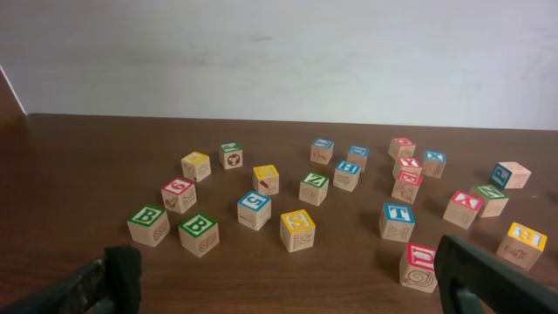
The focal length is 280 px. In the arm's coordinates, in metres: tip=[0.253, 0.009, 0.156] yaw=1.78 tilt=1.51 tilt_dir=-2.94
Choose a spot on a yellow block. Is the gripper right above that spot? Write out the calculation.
Yellow block: at (297, 221)
Spot straight below the gripper: below the image
Error right in the image: about 0.025 m
Error up in the image: about 0.167 m
Image right, in the arm's axes = (cos(yaw), sin(yaw)) = (cos(1.78), sin(1.78)) = (-0.208, 0.978)
Image up, in the arm's axes = (-sin(yaw), cos(yaw)) = (-0.978, -0.208)
Move = error right * image right + error up * image up = 0.025 * (-0.208, 0.978) + 0.167 * (-0.978, -0.208) = (-0.169, -0.010) m
Target = tip + move = (0.253, 0.009) + (-0.169, -0.010) = (0.084, -0.001) m
Distance to move = sqrt((-0.169)^2 + (-0.010)^2) = 0.169 m
Lined up (within 0.02 m)? 0.169 >= 0.02, so no
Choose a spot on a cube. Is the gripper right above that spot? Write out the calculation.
Cube: at (148, 222)
Spot straight below the gripper: below the image
Error right in the image: about -0.132 m
Error up in the image: about 0.157 m
Image right, in the arm's axes = (cos(yaw), sin(yaw)) = (cos(1.78), sin(1.78)) = (-0.208, 0.978)
Image up, in the arm's axes = (-sin(yaw), cos(yaw)) = (-0.978, -0.208)
Move = error right * image right + error up * image up = -0.132 * (-0.208, 0.978) + 0.157 * (-0.978, -0.208) = (-0.126, -0.162) m
Target = tip + move = (0.253, 0.009) + (-0.126, -0.162) = (0.127, -0.153) m
Distance to move = sqrt((-0.126)^2 + (-0.162)^2) = 0.205 m
Lined up (within 0.02 m)? 0.205 >= 0.02, so no
